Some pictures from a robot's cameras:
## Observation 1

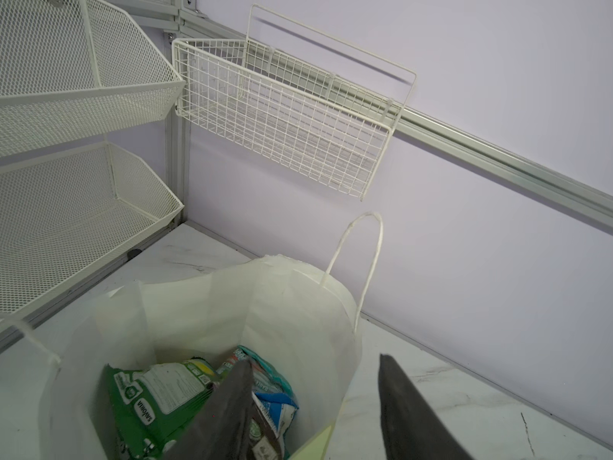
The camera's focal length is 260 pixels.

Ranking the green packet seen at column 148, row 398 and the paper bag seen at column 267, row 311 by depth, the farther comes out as the paper bag.
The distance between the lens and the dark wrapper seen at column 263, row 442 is 283mm.
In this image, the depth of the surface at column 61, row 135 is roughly 231mm.
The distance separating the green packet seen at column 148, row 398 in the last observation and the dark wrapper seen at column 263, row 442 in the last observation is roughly 127mm.
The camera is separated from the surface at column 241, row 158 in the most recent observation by 537mm.
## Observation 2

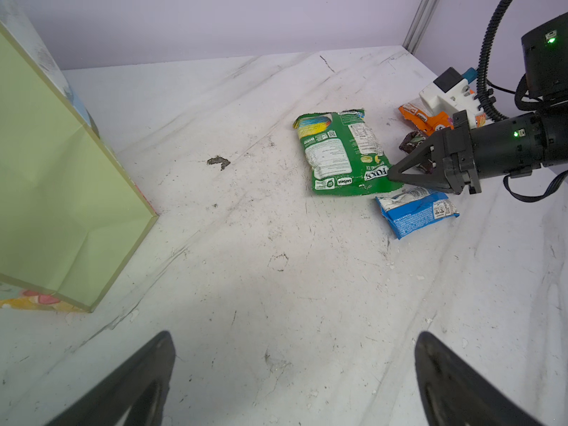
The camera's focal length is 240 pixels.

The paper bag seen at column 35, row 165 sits 164mm from the camera.
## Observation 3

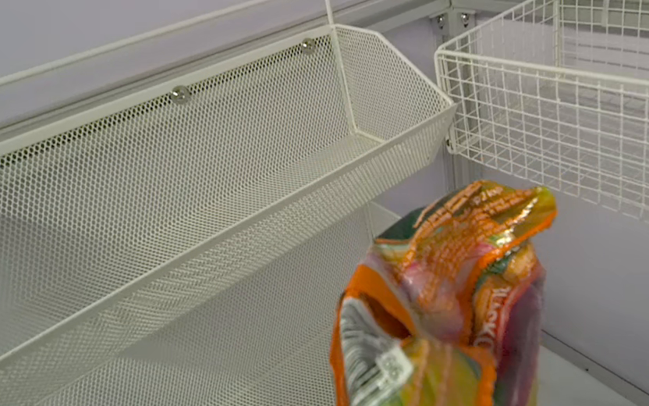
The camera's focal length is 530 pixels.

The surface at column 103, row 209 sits 393mm from the camera.
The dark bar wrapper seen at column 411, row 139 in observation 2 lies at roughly 385mm from the camera.
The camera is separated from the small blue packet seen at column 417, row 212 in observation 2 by 315mm.
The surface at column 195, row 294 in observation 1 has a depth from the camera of 246mm.
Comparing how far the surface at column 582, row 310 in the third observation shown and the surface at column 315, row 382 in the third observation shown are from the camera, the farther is the surface at column 582, row 310 in the third observation shown.
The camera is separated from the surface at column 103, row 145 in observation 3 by 381mm.
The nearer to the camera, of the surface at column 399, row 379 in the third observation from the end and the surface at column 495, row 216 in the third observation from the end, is the surface at column 399, row 379 in the third observation from the end.
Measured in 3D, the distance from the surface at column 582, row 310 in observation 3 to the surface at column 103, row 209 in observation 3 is 509mm.
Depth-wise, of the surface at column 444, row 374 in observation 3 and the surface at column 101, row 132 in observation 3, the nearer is the surface at column 444, row 374 in observation 3.
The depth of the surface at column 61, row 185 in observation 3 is 374mm.
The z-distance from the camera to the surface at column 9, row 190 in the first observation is 308mm.
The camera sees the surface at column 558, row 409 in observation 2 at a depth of 226mm.
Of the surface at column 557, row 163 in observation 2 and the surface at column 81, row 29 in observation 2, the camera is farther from the surface at column 81, row 29 in observation 2.
